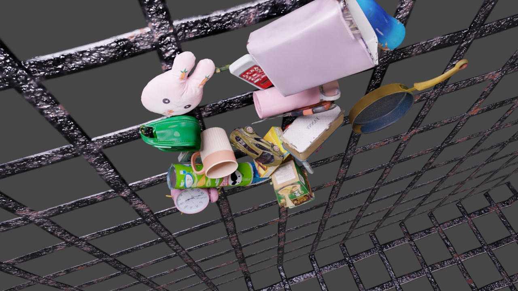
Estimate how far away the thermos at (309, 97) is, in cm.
87.1
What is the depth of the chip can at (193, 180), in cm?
104.0
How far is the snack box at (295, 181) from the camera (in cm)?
112.4
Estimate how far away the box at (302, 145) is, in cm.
110.4
